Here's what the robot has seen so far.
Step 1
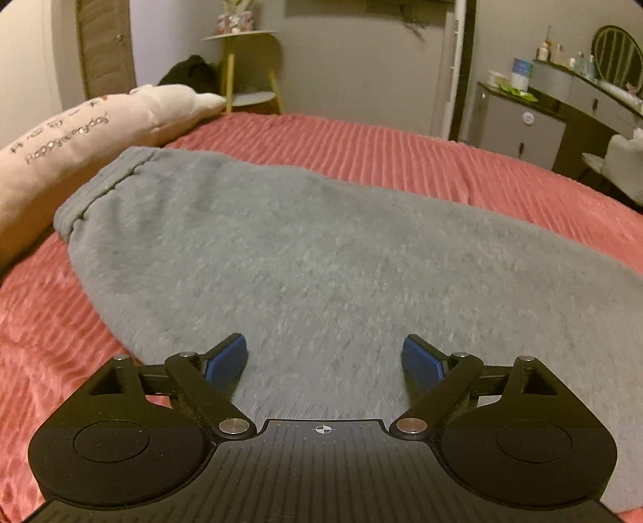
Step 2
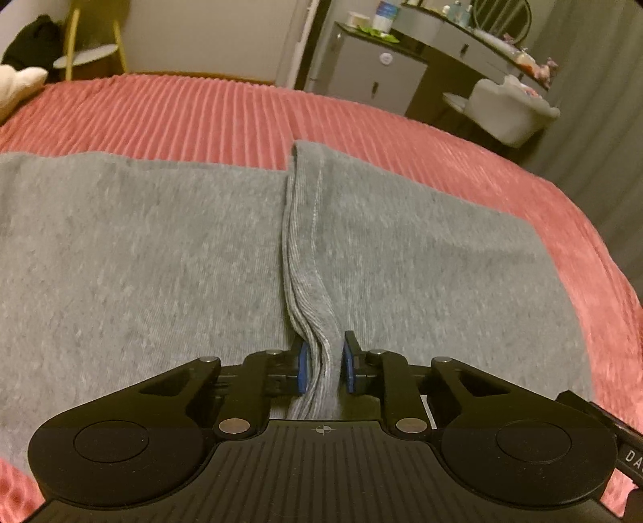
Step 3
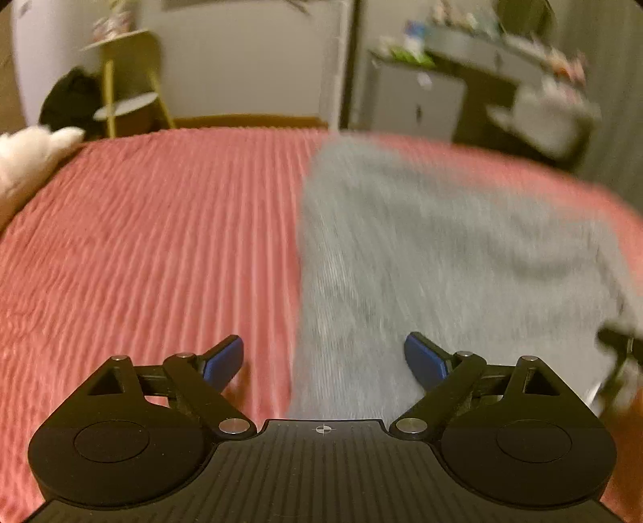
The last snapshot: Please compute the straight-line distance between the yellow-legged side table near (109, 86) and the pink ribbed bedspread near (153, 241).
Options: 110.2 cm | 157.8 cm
157.8 cm
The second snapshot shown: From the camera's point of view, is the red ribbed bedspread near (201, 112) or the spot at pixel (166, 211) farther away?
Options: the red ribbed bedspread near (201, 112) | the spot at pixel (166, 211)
the red ribbed bedspread near (201, 112)
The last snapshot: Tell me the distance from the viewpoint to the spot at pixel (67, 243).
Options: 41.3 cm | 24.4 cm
24.4 cm
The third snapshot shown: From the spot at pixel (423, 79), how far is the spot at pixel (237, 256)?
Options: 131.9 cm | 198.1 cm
131.9 cm
